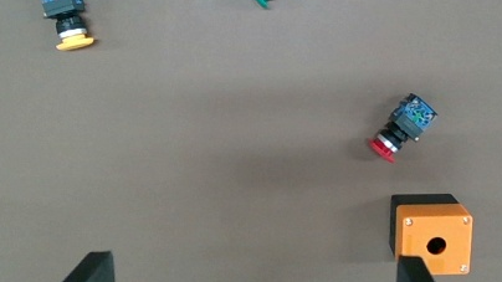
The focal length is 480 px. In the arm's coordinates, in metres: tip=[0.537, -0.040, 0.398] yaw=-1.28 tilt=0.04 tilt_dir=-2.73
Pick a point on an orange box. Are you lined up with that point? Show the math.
Orange box: at (430, 224)
Where the gripper would land: (277, 89)
Error right in the picture: about 0.169 m
Error up in the picture: about -0.144 m
Picture right, in the arm's axes = (cos(yaw), sin(yaw)) = (cos(-1.28), sin(-1.28)) = (0.287, -0.958)
Picture up, in the arm's axes = (-sin(yaw), cos(yaw)) = (0.958, 0.287)
Move = error right * picture right + error up * picture up = 0.169 * (0.287, -0.958) + (-0.144) * (0.958, 0.287) = (-0.089, -0.203) m
New position = tip + move = (0.537, -0.040) + (-0.089, -0.203) = (0.448, -0.243) m
Distance to move = sqrt((-0.089)^2 + (-0.203)^2) = 0.222 m
Lined up (within 0.02 m)? 0.222 >= 0.02, so no
